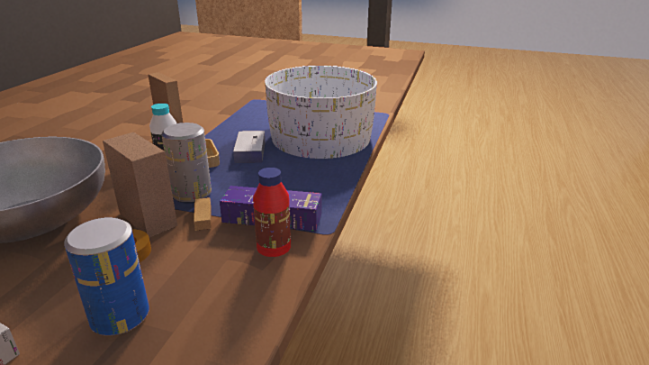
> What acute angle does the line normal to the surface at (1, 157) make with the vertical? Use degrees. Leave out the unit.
78
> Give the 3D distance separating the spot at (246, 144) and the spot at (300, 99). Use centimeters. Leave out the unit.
14.8
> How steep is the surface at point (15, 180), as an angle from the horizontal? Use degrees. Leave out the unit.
40
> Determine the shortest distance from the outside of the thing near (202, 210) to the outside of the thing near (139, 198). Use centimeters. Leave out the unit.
2.7
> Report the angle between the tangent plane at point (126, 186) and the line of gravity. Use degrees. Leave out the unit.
0
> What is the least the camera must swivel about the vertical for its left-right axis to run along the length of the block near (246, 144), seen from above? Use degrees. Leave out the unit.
87
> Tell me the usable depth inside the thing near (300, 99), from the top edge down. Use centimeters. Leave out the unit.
12.7
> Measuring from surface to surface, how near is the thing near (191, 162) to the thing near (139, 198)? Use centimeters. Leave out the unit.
3.4
